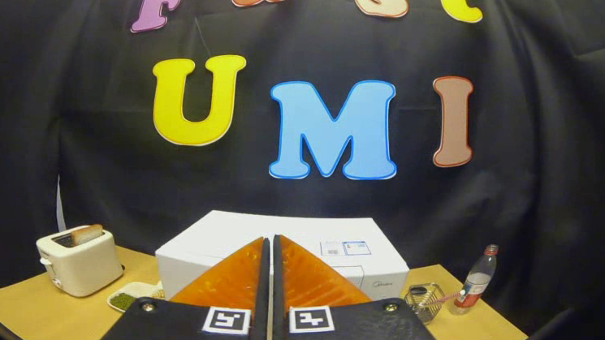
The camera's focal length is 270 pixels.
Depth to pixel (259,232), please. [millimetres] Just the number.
521

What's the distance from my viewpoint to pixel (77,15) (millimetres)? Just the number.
586

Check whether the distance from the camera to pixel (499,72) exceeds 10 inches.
Yes.

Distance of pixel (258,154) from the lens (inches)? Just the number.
27.5

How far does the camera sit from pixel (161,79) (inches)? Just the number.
27.0

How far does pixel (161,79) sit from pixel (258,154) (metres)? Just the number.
0.412

